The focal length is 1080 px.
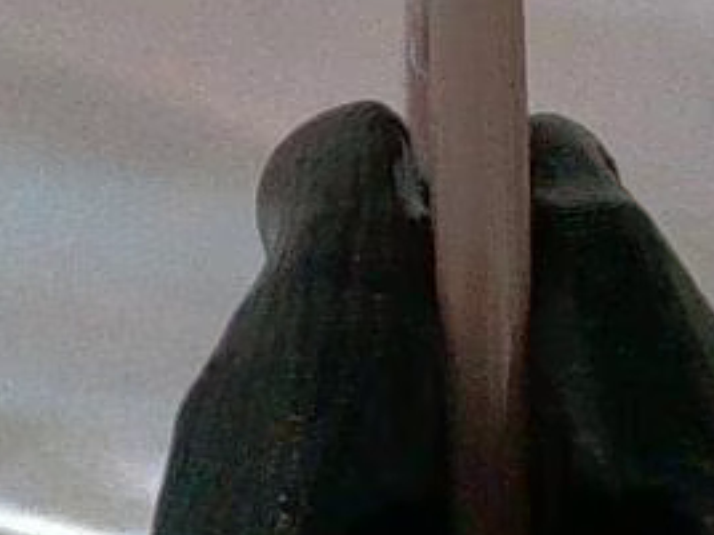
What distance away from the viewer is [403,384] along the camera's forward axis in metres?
0.060

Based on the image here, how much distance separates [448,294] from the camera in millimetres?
66

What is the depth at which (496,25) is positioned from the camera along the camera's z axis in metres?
0.072

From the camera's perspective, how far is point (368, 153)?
0.075 metres

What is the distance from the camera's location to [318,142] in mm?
79

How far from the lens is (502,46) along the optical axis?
0.236 ft

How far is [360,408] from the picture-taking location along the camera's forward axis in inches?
2.31

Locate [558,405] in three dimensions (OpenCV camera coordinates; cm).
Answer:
(1.1, 0.8, 6.1)

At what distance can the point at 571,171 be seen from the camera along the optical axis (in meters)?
0.073

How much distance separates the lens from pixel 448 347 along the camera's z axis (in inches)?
2.57
